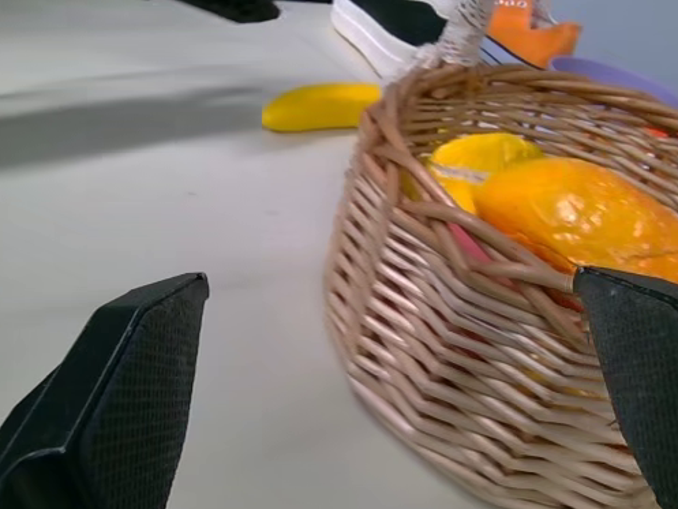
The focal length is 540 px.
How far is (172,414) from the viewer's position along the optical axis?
8.1cm

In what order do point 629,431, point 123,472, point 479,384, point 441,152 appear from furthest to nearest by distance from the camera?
point 441,152, point 479,384, point 629,431, point 123,472

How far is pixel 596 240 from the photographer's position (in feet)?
0.647

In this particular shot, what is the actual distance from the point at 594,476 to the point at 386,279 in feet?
0.308

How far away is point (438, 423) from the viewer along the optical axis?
191mm

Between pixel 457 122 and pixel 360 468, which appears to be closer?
pixel 360 468

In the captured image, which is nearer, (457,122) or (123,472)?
(123,472)

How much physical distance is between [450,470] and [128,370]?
15.6 cm

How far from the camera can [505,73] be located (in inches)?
11.12

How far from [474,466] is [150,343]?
14.8 cm

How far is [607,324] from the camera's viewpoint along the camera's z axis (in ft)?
0.305

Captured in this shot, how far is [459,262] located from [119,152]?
257mm

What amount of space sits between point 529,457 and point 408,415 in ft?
0.142

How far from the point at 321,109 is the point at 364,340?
0.244 meters

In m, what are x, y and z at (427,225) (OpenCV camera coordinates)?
(0.027, -0.009, 0.166)

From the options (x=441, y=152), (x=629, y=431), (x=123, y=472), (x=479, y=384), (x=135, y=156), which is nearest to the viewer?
(x=123, y=472)

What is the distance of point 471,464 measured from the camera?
187mm

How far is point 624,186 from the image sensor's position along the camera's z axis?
8.29 inches

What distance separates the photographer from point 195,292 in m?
0.097

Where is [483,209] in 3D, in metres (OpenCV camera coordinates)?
(0.062, -0.019, 0.232)

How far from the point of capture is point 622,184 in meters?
0.211

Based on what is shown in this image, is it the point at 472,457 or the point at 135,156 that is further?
the point at 135,156

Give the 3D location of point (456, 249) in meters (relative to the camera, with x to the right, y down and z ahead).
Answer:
(0.034, -0.002, 0.155)
